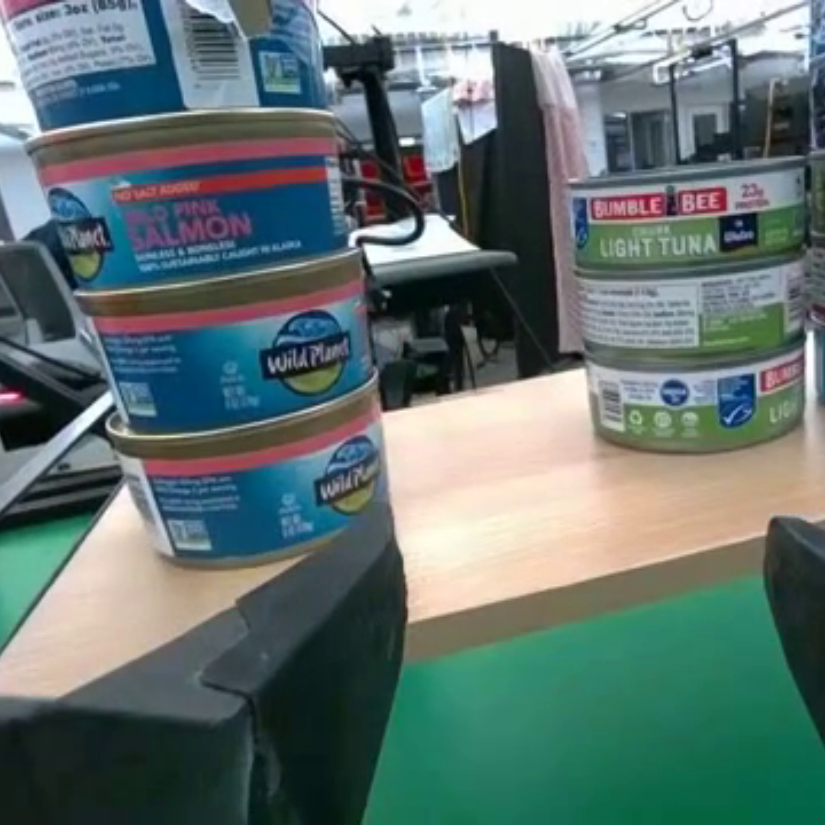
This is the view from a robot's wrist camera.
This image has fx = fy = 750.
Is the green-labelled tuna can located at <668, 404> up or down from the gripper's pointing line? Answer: Move the gripper down.
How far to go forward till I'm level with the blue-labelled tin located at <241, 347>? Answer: 10.1 cm.
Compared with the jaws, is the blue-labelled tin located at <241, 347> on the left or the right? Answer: Left, that's it.
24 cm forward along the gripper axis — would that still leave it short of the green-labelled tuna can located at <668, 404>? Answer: Nope
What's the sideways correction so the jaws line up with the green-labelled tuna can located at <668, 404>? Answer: I'd say 4.0 cm right.
